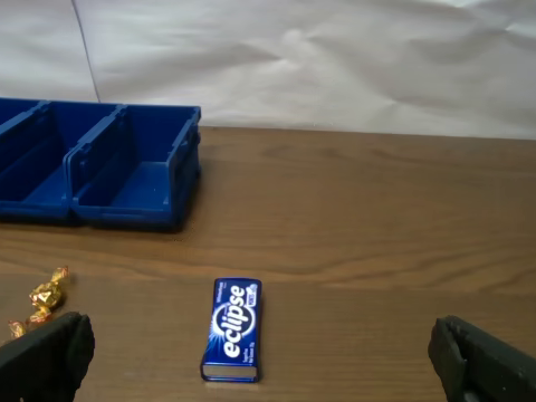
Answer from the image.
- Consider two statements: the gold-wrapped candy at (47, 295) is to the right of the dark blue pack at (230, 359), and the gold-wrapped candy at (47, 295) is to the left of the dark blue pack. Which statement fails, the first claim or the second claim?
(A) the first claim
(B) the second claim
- (A) the first claim
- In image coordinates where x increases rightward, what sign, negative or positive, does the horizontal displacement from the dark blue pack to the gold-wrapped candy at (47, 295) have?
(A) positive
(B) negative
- (B) negative
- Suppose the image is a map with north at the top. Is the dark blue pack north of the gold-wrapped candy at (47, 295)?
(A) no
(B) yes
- (A) no
